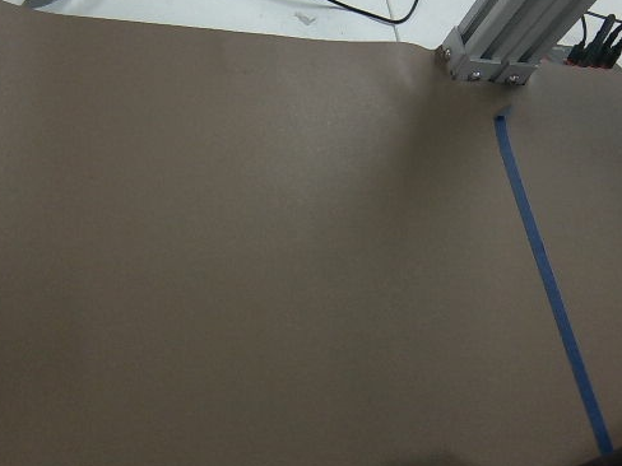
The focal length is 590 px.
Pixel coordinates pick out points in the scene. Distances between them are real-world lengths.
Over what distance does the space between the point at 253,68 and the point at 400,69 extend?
11.0 cm

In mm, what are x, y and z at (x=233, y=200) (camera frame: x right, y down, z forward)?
(-45, -19, 343)

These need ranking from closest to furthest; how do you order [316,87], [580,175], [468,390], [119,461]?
[119,461] → [468,390] → [316,87] → [580,175]

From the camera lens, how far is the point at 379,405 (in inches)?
12.49

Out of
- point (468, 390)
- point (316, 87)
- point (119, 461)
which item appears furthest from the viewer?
point (316, 87)

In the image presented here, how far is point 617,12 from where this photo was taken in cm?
71.8

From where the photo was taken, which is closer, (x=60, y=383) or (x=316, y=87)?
(x=60, y=383)

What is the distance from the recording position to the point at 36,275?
293 mm

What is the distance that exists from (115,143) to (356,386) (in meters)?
0.19

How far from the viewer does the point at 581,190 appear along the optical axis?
43.1cm

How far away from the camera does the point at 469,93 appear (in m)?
0.43

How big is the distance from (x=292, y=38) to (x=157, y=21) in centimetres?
16.8

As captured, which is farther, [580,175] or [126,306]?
[580,175]

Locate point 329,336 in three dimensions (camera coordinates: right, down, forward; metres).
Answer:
(0.010, 0.057, 0.325)

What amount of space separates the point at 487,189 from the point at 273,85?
6.32 inches

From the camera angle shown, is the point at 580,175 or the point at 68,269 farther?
the point at 580,175

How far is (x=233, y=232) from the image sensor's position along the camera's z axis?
0.34 metres

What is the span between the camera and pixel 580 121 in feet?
1.52

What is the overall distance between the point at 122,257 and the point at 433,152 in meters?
0.22

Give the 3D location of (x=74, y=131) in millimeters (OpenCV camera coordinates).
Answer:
(-133, -57, 331)

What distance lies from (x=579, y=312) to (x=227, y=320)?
227 mm

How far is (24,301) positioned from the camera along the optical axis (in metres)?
0.29

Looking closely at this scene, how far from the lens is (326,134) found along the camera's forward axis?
383mm
